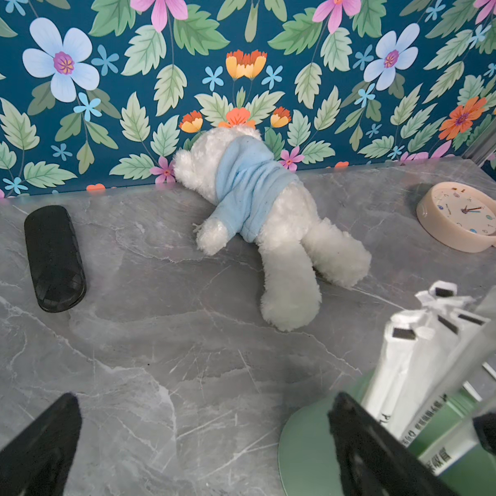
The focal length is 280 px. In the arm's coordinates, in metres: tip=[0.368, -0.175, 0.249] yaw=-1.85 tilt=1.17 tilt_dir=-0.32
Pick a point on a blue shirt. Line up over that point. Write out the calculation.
Blue shirt: at (252, 178)
Going straight down, the gripper lands at: (189, 466)
Error right in the picture ≈ 0.067 m
Error up in the picture ≈ 0.282 m
Picture right, in the arm's axes = (cos(yaw), sin(yaw)) = (cos(-1.85), sin(-1.85)) = (-0.276, -0.961)
Picture up, in the arm's axes = (-sin(yaw), cos(yaw)) = (0.961, -0.276)
Move = error right * picture right + error up * picture up = 0.067 * (-0.276, -0.961) + 0.282 * (0.961, -0.276) = (0.253, -0.142) m
Target = tip + move = (0.368, -0.175) + (0.253, -0.142) = (0.621, -0.317) m
Distance to move = sqrt(0.253^2 + (-0.142)^2) = 0.290 m
Lined up before the move (within 0.02 m)? 0.290 >= 0.02, so no
